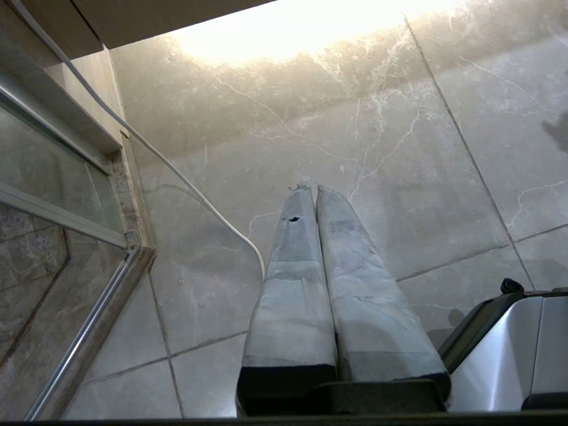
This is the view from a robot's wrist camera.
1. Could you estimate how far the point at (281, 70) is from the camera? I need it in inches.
around 27.4in
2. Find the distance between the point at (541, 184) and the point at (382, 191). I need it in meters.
around 0.266m
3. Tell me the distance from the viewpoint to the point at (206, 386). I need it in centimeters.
around 55.2cm
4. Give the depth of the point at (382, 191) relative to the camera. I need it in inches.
around 25.0in
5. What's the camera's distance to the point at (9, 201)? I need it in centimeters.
around 32.8cm
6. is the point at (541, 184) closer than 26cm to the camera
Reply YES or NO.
NO
